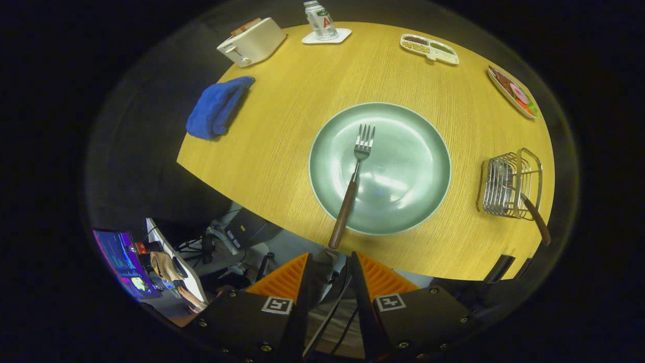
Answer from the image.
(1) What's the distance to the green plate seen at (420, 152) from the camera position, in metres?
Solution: Estimated at 0.219 metres.
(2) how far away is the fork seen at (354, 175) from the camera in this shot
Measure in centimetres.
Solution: Close to 23.8 centimetres.
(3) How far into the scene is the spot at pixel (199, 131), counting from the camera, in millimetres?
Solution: Its depth is about 320 millimetres.
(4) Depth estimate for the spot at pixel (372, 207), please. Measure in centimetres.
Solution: It's roughly 23.1 centimetres from the lens.
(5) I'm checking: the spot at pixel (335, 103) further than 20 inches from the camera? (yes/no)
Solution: No.
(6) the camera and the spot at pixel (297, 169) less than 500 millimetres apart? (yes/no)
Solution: Yes.
